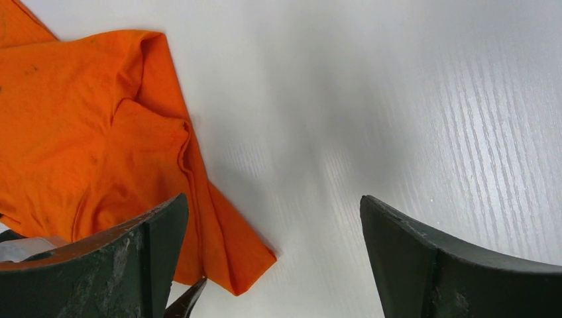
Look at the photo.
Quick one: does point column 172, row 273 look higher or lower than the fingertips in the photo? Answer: In the photo, point column 172, row 273 appears lower than the fingertips.
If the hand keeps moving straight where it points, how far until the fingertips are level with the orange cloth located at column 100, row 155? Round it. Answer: I'd say 11 centimeters.
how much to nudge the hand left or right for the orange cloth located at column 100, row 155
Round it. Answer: Best guess: 18 centimeters left.
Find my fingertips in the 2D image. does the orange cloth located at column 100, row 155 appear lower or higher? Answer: In the 2D image, the orange cloth located at column 100, row 155 appears higher than the fingertips.
